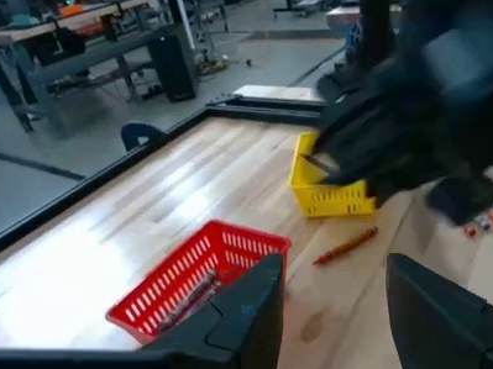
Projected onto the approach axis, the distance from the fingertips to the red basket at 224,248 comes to 318 millimeters.
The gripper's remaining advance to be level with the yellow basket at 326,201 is 374 millimeters.
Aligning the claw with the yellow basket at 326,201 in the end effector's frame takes 18 millimeters right and 111 millimeters down.
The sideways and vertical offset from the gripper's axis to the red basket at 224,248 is 101 millimeters left and 149 millimeters down.
